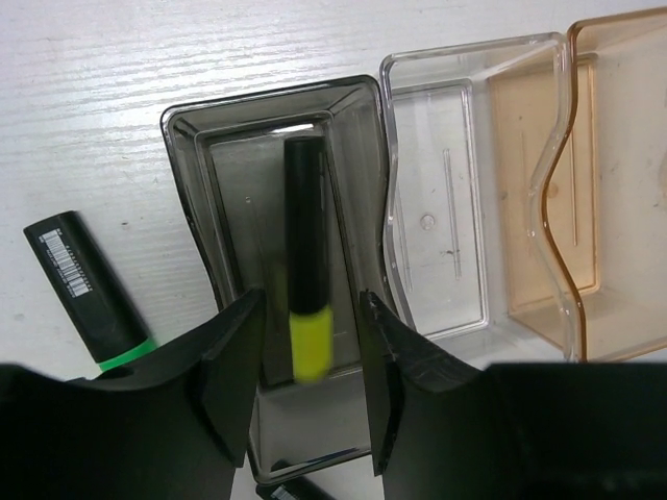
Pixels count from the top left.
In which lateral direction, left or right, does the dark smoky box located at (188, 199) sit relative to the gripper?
left

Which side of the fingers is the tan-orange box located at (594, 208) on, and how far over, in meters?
0.176 m right

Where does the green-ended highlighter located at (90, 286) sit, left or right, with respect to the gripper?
left

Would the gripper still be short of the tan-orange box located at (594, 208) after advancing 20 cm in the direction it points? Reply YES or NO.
NO

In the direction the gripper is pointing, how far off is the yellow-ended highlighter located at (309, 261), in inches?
~1.6 in

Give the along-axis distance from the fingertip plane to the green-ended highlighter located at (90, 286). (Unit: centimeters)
~2.8 cm

